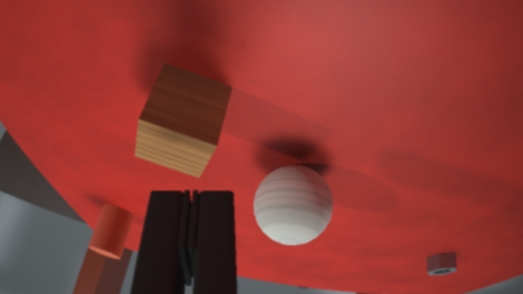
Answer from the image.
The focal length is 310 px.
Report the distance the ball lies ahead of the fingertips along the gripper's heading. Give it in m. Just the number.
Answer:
0.027
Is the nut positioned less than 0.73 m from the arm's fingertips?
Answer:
Yes.
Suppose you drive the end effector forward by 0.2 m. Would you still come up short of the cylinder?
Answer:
No.
